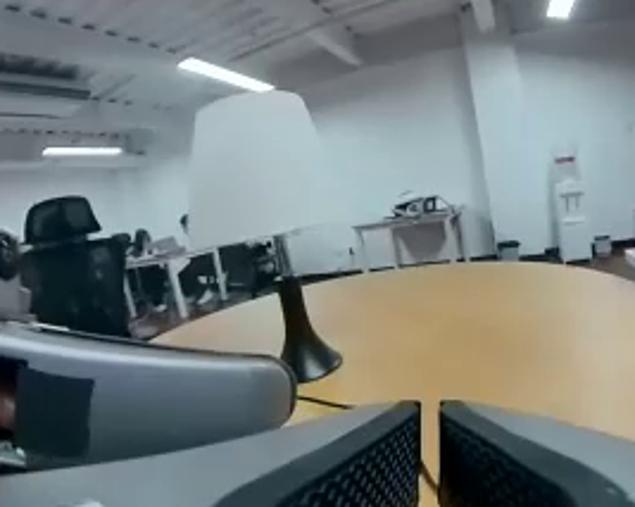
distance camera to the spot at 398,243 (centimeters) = 436
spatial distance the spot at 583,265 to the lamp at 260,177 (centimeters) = 376
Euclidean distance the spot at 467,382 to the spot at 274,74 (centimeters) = 503
